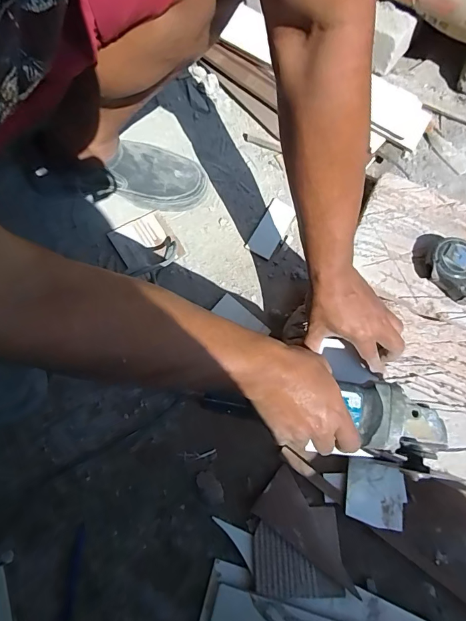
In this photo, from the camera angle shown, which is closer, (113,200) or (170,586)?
(170,586)

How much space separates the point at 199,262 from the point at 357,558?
467 mm

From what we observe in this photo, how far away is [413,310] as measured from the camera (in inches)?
22.00

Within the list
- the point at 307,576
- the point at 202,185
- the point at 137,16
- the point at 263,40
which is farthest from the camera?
the point at 263,40

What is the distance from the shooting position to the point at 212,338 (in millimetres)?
327

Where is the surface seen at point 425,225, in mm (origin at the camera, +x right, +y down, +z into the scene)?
(292, -130, 597)

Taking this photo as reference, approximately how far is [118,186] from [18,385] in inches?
12.31

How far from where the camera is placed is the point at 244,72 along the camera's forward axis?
0.696 m

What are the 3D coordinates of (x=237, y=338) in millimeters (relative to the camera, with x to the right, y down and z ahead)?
(4, 24, 346)

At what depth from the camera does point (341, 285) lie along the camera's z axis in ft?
1.493

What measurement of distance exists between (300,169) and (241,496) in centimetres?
41.9

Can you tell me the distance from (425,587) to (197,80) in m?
0.868

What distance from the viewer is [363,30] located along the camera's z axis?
0.921ft

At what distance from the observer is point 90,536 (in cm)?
51.1

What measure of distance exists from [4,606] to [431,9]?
1.094 m

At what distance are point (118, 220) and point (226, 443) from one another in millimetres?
383

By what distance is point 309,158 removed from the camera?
353mm

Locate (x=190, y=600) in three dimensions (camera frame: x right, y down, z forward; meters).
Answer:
(-0.053, 0.357, 0.484)

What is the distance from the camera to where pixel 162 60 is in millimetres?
355

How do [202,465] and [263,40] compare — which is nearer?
[202,465]

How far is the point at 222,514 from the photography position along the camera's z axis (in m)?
0.522

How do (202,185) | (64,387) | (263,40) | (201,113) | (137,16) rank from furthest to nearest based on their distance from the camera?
(263,40), (201,113), (202,185), (64,387), (137,16)

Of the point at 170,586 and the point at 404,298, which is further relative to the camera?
the point at 404,298
